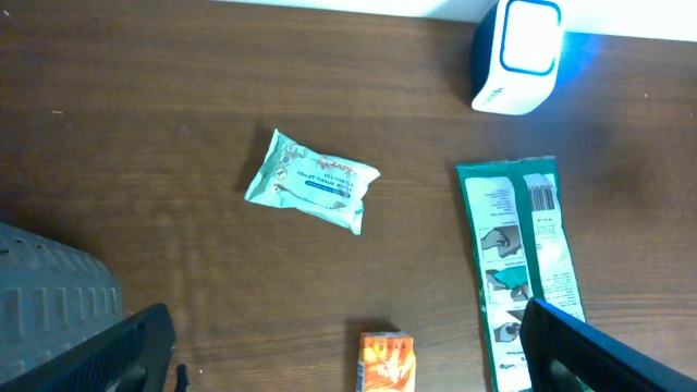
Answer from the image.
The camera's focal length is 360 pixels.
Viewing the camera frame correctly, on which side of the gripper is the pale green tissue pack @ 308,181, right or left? left
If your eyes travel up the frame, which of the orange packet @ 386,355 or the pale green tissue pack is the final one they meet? the pale green tissue pack
